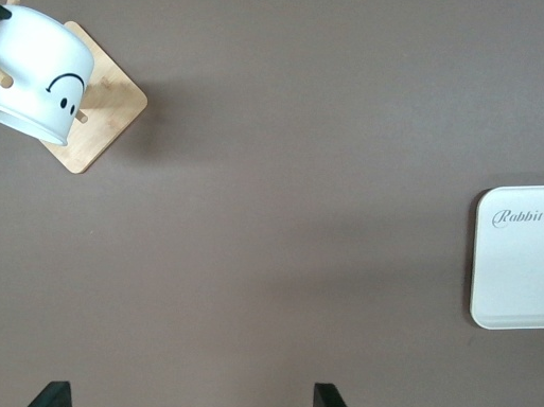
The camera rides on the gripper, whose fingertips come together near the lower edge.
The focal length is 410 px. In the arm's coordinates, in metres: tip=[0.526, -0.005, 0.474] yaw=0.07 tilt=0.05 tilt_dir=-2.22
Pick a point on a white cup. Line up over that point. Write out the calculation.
White cup: at (49, 64)
Spot straight below the gripper: (222, 250)
Error right in the image ≈ -0.131 m
Error up in the image ≈ 0.194 m
Image right, in the arm's axes = (cos(yaw), sin(yaw)) = (cos(0.07), sin(0.07)) = (0.998, 0.070)
Image up, in the arm's axes = (-sin(yaw), cos(yaw)) = (-0.070, 0.998)
Move = error right × image right + error up × image up = -0.131 × (0.998, 0.070) + 0.194 × (-0.070, 0.998) = (-0.144, 0.184) m
Goal = tip + move = (0.526, -0.005) + (-0.144, 0.184) = (0.382, 0.179) m
Length of the move = √((-0.144)² + 0.184²) = 0.234 m
Lined up before moving (within 0.02 m)? 0.234 ≥ 0.02, so no
